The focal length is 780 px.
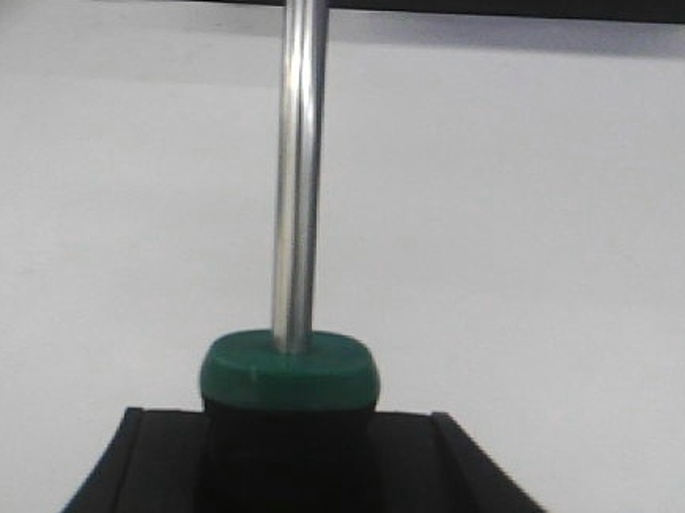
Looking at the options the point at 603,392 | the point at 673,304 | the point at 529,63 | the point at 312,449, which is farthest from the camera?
the point at 529,63

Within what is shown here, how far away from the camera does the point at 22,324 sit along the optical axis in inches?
22.62

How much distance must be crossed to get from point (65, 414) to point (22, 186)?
9.92 inches

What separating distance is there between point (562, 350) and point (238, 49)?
463 millimetres

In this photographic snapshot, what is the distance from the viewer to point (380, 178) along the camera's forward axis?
67.7 centimetres

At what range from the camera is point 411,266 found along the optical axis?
0.608m

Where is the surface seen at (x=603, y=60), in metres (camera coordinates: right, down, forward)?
(0.252, -0.190, 0.777)

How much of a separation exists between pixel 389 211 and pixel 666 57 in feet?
1.108

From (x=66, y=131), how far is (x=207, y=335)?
293 mm

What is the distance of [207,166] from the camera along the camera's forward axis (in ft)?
2.275

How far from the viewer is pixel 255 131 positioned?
0.723 metres

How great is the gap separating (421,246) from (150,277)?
0.708 feet

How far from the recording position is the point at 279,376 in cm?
10.5

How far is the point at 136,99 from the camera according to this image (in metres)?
0.760

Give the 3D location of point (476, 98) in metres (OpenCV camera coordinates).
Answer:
(0.125, -0.149, 0.745)

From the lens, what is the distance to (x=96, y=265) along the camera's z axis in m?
0.615

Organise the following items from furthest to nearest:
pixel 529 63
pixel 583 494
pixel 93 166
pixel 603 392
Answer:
pixel 529 63 > pixel 93 166 > pixel 603 392 > pixel 583 494

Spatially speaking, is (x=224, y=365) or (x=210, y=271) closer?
(x=224, y=365)

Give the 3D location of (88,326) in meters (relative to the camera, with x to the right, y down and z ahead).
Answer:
(-0.190, 0.053, 0.573)

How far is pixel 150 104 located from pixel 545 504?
1.678 ft

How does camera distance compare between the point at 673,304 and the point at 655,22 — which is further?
the point at 655,22

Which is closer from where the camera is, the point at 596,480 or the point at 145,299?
the point at 596,480

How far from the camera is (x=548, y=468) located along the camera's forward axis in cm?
49.4
